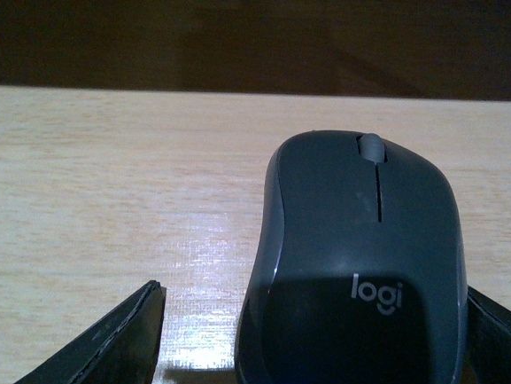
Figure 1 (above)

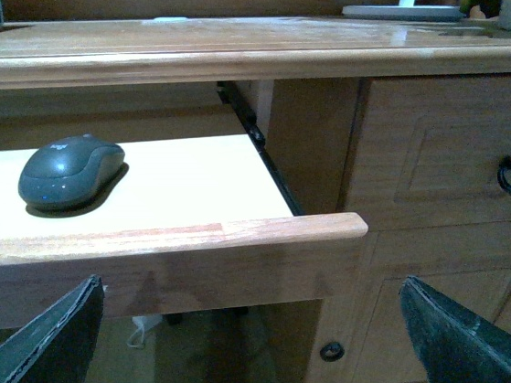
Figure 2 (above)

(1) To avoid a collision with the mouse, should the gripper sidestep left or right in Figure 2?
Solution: Right.
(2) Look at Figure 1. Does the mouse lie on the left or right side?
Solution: Right.
